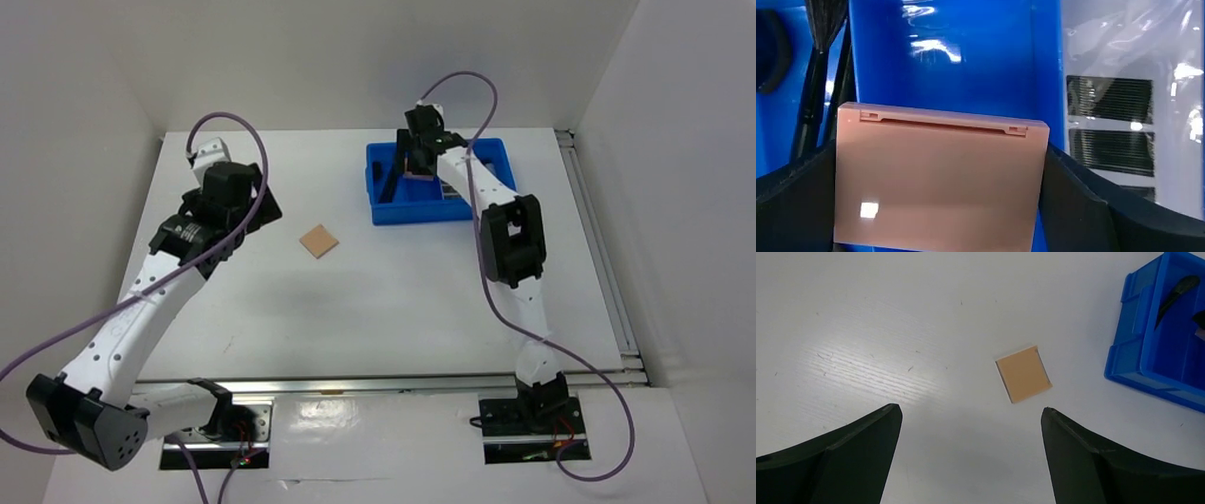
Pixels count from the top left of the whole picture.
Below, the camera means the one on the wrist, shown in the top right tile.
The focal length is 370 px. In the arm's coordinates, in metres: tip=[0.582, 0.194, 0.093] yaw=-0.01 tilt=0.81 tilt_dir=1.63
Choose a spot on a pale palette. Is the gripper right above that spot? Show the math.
Pale palette: pixel (939, 185)
Spot straight below the gripper: (939, 148)
Error right in the image ≈ 0.002 m
Error up in the image ≈ -0.010 m
Image right, in the arm's axes = (cos(yaw), sin(yaw)) = (cos(-0.01), sin(-0.01)) = (1.000, -0.010)
Image up, in the arm's axes = (-sin(yaw), cos(yaw)) = (0.010, 1.000)
Move = error right * image right + error up * image up = 0.002 * (1.000, -0.010) + (-0.010) * (0.010, 1.000) = (0.002, -0.010) m
Target = tip + move = (0.582, 0.194) + (0.002, -0.010) = (0.584, 0.184) m
Distance to move = sqrt(0.002^2 + (-0.010)^2) = 0.010 m
Lined up (within 0.02 m)? 0.010 < 0.02, so yes
